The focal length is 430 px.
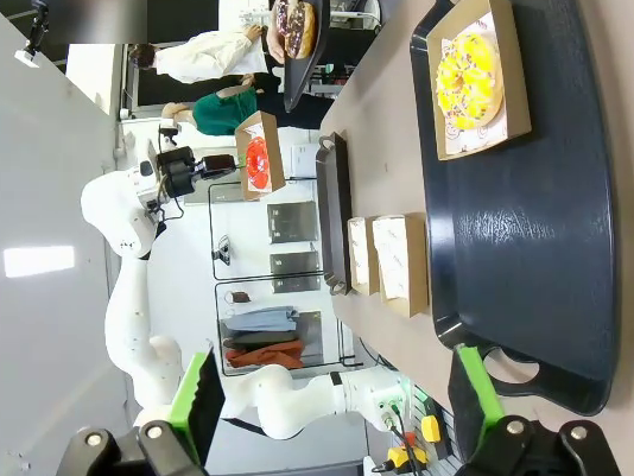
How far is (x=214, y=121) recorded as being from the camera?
2838mm

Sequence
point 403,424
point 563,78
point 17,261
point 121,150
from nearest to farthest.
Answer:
1. point 563,78
2. point 403,424
3. point 17,261
4. point 121,150

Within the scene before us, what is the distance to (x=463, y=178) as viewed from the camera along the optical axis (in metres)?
0.448

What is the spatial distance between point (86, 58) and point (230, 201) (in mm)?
2145

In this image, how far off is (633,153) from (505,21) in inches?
6.46

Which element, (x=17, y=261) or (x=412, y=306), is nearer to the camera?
(x=412, y=306)

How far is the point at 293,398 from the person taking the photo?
3.477ft

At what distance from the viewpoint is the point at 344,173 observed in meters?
0.975

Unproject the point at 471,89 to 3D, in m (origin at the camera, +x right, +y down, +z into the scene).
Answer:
(0.137, -0.132, 0.351)

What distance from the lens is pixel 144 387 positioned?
0.892 meters

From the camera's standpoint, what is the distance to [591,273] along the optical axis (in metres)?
0.266

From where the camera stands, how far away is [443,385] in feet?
1.766

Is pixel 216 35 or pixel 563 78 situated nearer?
pixel 563 78

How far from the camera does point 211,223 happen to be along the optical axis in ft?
13.975

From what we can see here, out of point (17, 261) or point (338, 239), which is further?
point (17, 261)

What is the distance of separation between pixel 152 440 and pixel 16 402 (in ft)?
8.680

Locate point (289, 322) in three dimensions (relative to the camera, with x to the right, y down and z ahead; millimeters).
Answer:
(-287, 861, 4346)

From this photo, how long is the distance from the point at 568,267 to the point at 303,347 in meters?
4.292

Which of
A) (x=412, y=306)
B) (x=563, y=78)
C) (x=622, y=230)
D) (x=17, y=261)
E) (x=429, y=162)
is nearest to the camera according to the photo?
(x=622, y=230)

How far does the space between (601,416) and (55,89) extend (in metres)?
3.539

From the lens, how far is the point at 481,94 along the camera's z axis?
1.120 feet

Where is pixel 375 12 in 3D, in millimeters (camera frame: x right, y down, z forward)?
(454, -1784, 3071)

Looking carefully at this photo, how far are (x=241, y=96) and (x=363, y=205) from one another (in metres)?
2.229
